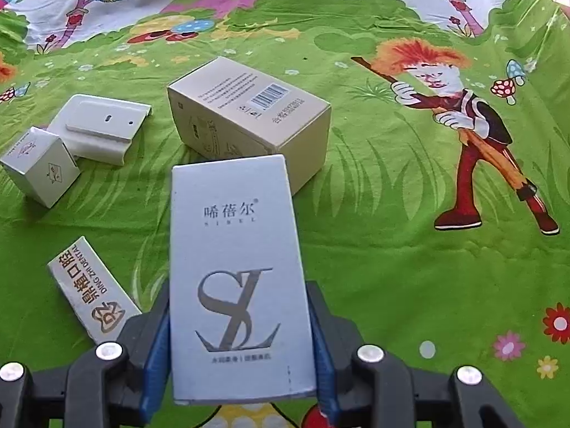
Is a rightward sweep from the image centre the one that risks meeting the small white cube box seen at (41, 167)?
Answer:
no
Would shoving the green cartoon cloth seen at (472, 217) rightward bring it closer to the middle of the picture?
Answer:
no
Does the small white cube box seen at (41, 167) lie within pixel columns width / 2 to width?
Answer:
no
